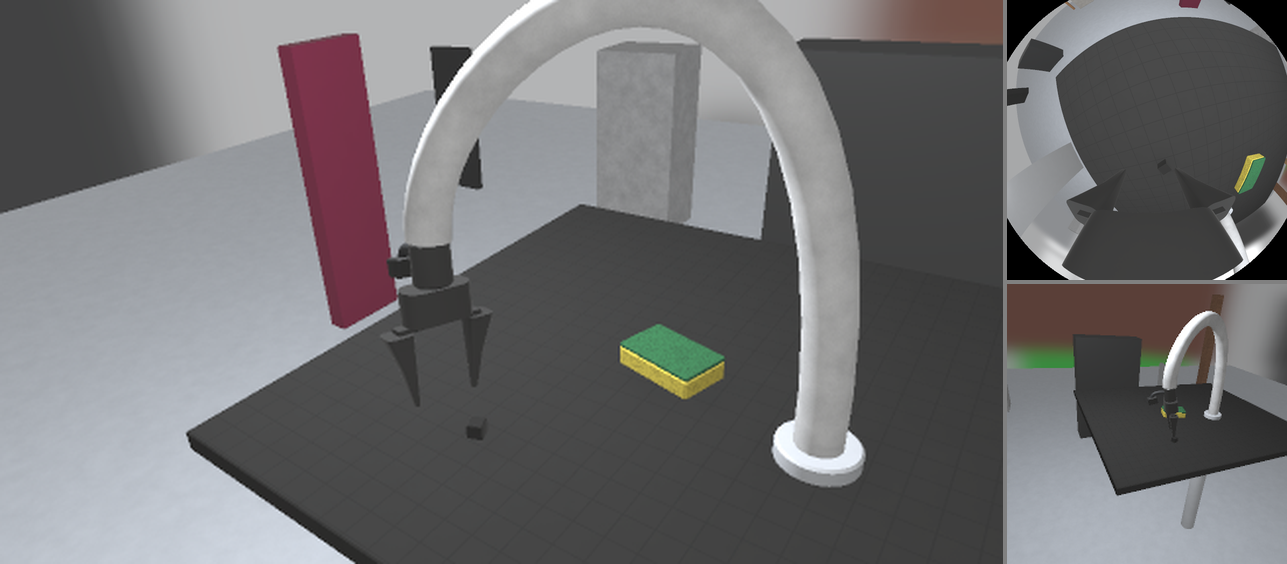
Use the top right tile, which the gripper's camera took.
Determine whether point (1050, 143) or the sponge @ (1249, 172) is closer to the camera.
the sponge @ (1249, 172)
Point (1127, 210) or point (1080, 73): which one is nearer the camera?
Point (1080, 73), by the look of it.
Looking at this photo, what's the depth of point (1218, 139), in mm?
Its depth is about 166 millimeters.
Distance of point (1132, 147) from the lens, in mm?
About 189 millimeters from the camera.
